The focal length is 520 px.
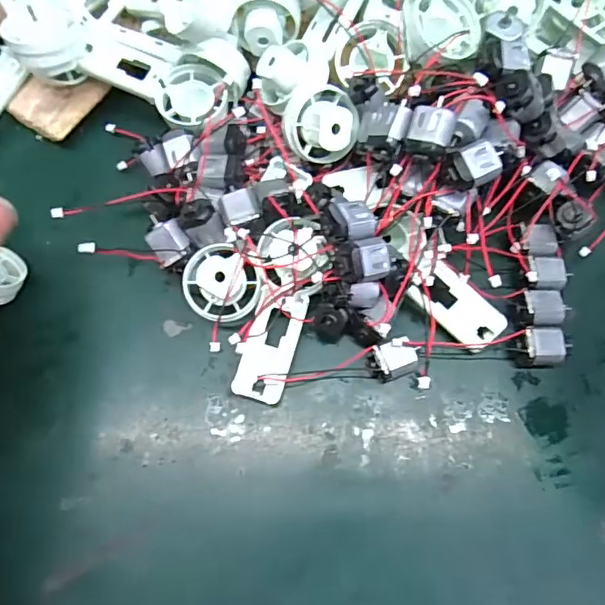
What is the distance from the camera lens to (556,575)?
0.25m

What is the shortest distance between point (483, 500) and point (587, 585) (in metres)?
0.06

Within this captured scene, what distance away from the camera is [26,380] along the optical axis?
0.28 metres

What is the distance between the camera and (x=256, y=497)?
0.26 metres

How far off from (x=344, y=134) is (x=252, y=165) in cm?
5.8

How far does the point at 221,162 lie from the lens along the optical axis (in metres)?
0.28

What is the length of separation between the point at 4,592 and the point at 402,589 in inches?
7.32

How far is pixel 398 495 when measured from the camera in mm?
258

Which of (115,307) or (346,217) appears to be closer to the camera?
(346,217)

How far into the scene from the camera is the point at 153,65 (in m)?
0.30

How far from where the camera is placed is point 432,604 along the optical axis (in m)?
0.24

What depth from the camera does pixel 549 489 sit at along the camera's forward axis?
25.5 centimetres

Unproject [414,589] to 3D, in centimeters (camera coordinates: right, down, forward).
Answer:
(5.2, 13.4, 24.4)

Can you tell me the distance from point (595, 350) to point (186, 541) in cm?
23.1

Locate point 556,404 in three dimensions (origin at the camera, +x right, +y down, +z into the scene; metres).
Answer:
(0.130, 0.052, 0.268)

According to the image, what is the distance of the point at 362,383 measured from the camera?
275 millimetres

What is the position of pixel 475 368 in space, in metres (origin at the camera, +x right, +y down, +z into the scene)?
(0.092, 0.035, 0.277)

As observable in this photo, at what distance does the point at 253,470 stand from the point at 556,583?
0.500 feet

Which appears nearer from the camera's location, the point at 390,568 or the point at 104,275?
the point at 390,568

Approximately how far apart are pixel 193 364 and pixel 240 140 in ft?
0.41
